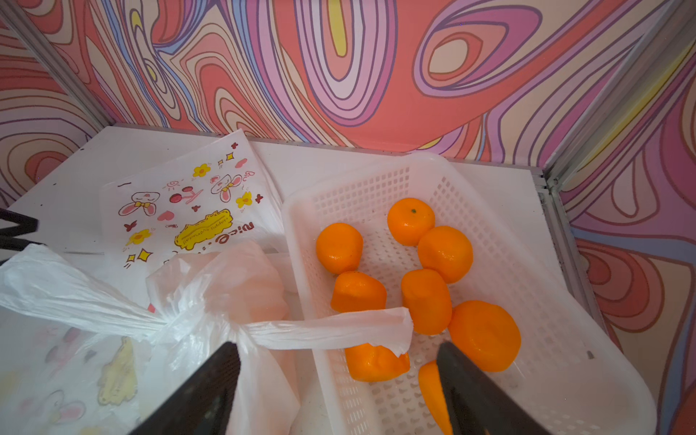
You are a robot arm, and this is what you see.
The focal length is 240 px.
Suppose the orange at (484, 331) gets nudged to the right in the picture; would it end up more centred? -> no
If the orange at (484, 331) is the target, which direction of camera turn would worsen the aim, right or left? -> left
